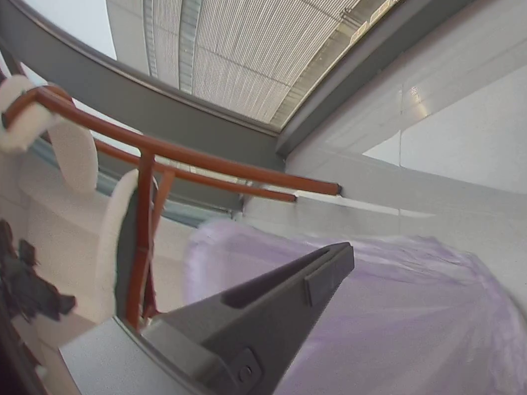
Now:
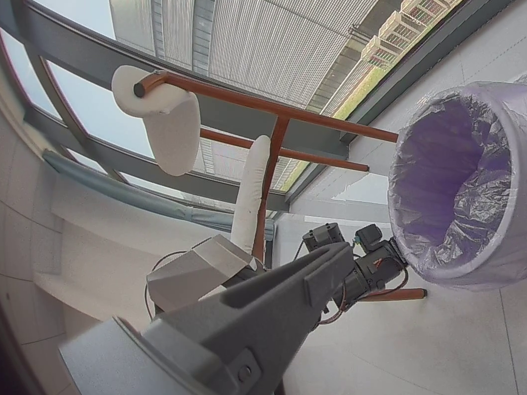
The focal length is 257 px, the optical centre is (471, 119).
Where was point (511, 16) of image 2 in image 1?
[482, 13]
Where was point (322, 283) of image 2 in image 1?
on the gripper
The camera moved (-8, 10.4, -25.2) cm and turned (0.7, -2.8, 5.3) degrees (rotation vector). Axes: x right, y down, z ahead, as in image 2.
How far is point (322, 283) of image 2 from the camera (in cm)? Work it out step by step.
In image 1: it moves with the camera, so can't triangulate
Depth ≈ 6.7 cm
